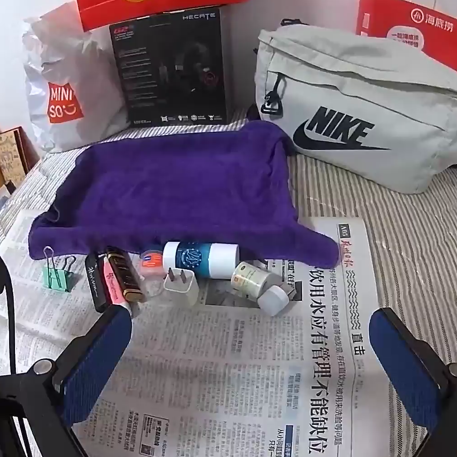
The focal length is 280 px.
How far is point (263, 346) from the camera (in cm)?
23.4
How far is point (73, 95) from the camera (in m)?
0.38
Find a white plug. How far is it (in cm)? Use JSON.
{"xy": [180, 285], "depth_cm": 25.2}
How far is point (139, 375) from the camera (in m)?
0.21
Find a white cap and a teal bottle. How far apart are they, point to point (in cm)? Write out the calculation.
White cap: pixel (274, 299), depth: about 25.1 cm
Teal bottle: pixel (200, 260), depth: about 26.6 cm
Difference across the image: about 7.8 cm
Depth difference = 26.6 - 25.1 = 1.5 cm
Total distance = sqrt(difference across the image^2 + depth difference^2) = sqrt(7.8^2 + 1.5^2) = 7.9 cm
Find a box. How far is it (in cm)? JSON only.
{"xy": [173, 69], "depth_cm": 43.0}
